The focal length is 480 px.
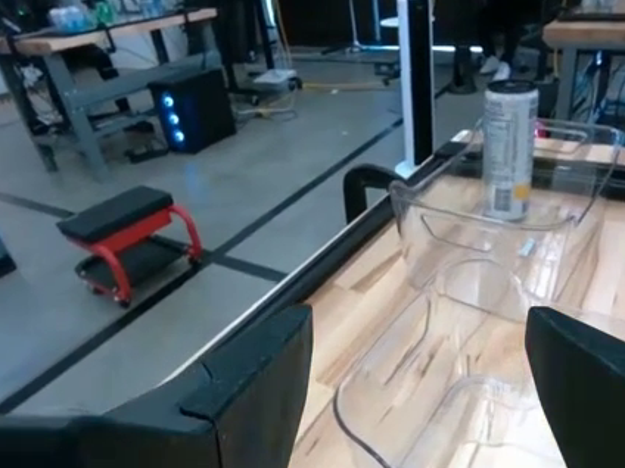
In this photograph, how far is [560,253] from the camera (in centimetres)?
47.0

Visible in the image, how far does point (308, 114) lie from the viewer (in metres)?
4.067

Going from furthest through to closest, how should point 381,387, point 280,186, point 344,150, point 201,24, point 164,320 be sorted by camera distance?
point 201,24 → point 344,150 → point 280,186 → point 164,320 → point 381,387

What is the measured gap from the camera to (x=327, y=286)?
1.697 feet

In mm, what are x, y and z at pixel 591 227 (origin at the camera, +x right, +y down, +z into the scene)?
(340, -9, 542)

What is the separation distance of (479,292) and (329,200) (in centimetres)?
217.9

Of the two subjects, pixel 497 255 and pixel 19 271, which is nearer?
pixel 497 255

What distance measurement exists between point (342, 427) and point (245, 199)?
98.90 inches

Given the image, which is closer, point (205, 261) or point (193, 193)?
point (205, 261)

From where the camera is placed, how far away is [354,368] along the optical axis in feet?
1.338

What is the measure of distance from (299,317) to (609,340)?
0.059 m

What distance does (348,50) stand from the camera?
5.603 meters

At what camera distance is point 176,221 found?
259.0 centimetres

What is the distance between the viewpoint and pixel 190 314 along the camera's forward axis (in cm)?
192.5

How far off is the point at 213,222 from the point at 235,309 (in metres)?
0.811

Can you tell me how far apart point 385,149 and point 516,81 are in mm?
2676

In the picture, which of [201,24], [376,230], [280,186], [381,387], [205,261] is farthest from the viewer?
[201,24]

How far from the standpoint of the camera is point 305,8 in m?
5.396

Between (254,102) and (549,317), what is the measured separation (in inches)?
184.80

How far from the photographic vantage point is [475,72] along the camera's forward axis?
454.9 cm

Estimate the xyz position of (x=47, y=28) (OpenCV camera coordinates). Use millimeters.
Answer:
(-1675, -1316, 3336)

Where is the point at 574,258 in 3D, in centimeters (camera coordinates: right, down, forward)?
(29.0, 2.7, 49.5)

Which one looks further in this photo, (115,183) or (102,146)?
(102,146)
